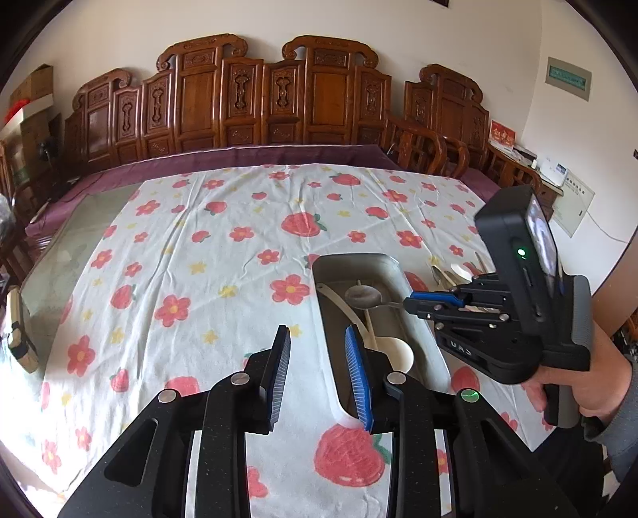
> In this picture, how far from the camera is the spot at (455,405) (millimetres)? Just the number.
66
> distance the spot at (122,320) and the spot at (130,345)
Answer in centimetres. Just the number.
4.9
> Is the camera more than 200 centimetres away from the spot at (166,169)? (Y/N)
N
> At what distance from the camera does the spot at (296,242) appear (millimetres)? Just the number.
415
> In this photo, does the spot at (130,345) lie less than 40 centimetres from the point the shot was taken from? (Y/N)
Y
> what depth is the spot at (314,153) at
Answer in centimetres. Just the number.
105.7
